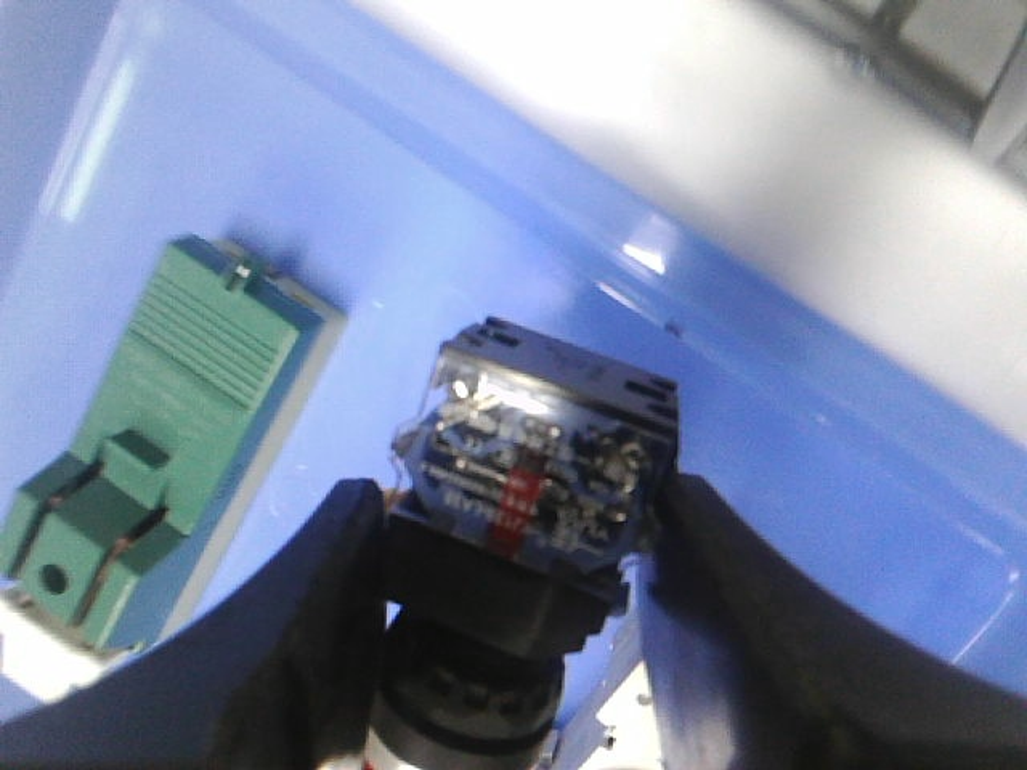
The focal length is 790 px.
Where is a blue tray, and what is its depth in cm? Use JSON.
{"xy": [803, 483], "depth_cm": 20.5}
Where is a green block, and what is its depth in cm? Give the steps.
Location: (169, 424)
Endpoints: (90, 400), (250, 497)
Size in pixels = √((250 − 90)² + (497 − 400)²) = 187 px
Actual size ≈ 5.1 cm
Depth = focal length × actual size / size in pixels = 790 × 5.1 / 187 = 21.5 cm
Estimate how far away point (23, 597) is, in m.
0.223
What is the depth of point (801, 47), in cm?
18.8
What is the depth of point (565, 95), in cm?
20.3
